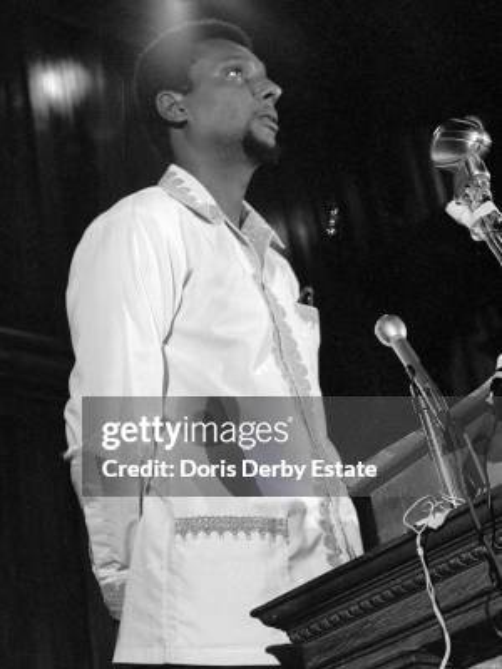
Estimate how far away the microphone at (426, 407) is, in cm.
340.4
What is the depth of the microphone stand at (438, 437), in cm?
340.1
